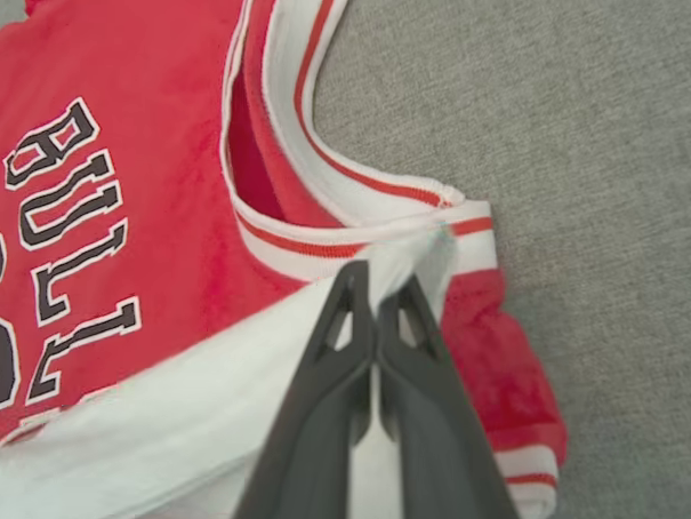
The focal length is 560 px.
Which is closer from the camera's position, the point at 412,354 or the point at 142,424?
the point at 412,354

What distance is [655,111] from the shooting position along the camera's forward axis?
0.458 ft

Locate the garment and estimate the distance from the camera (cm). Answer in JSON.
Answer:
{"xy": [114, 82], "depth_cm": 23.8}

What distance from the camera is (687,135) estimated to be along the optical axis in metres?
0.136

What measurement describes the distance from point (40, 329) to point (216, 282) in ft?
0.321

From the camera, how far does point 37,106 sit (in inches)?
10.43

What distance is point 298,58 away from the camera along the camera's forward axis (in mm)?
183

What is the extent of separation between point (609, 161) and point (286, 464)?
0.394ft

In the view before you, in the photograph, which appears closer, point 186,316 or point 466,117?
point 466,117

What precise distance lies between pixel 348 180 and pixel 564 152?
0.063m

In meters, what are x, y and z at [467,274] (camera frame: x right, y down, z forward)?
(0.032, 0.004, 0.145)

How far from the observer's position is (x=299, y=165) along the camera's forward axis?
16.6cm

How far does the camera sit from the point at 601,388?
0.141 m

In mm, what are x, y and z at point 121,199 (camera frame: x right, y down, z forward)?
(-89, -24, 225)

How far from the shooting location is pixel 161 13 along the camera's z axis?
9.01 inches

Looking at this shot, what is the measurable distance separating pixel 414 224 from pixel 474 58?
0.056 meters

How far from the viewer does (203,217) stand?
0.664 ft

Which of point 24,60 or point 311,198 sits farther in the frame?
point 24,60
